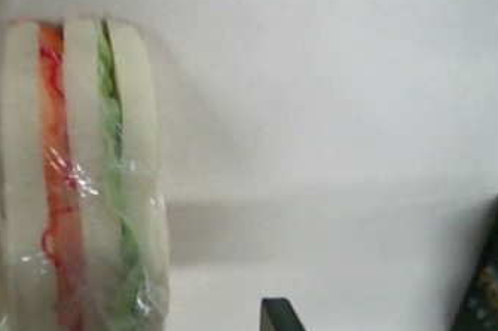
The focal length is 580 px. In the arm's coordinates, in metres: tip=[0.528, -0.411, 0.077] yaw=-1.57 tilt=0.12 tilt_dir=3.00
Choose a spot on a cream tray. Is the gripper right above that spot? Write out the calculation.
Cream tray: pixel (356, 83)
Going straight down, the gripper lands at: (125, 287)
Gap right in the picture ~ 0.084 m
Gap up in the picture ~ 0.047 m
Picture right, in the arm's axes = (cos(yaw), sin(yaw)) = (cos(-1.57), sin(-1.57)) = (0.001, -1.000)
Picture up, in the arm's axes = (-sin(yaw), cos(yaw)) = (1.000, 0.001)
Move = gap right * picture right + gap up * picture up = 0.084 * (0.001, -1.000) + 0.047 * (1.000, 0.001) = (0.047, -0.084) m
New position = tip + move = (0.528, -0.411) + (0.047, -0.084) = (0.575, -0.495) m
Length of the move = sqrt(0.047**2 + (-0.084)**2) = 0.096 m
Lined up (within 0.02 m)? 0.096 >= 0.02, so no
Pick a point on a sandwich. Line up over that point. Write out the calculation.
Sandwich: pixel (79, 201)
Going straight down, the gripper lands at: (125, 287)
Gap right in the picture ~ -0.014 m
Gap up in the picture ~ 0.024 m
Picture right, in the arm's axes = (cos(yaw), sin(yaw)) = (cos(-1.57), sin(-1.57)) = (0.001, -1.000)
Picture up, in the arm's axes = (-sin(yaw), cos(yaw)) = (1.000, 0.001)
Move = gap right * picture right + gap up * picture up = -0.014 * (0.001, -1.000) + 0.024 * (1.000, 0.001) = (0.024, 0.014) m
New position = tip + move = (0.528, -0.411) + (0.024, 0.014) = (0.552, -0.397) m
Length of the move = sqrt(0.024**2 + 0.014**2) = 0.028 m
Lined up already (within 0.02 m)? 0.028 >= 0.02, so no
